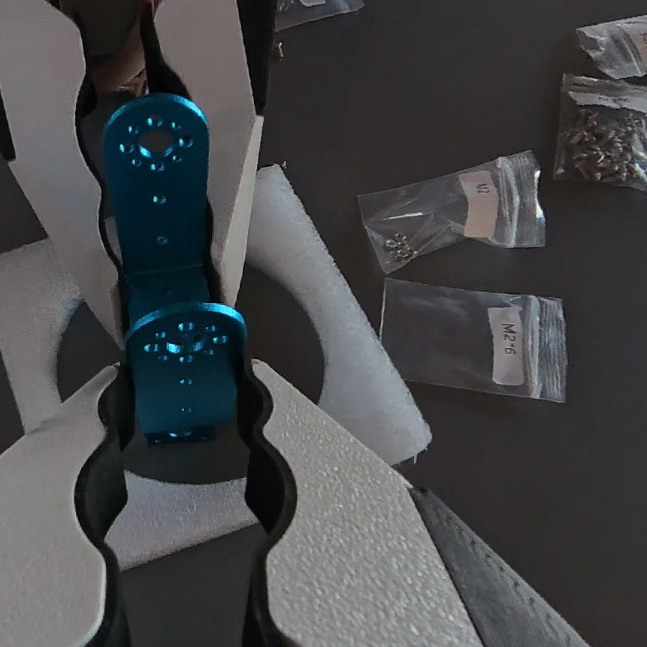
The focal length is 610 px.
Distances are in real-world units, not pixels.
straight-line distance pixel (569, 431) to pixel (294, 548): 0.158 meters
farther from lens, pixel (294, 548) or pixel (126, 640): pixel (126, 640)
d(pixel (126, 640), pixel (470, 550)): 0.117 meters
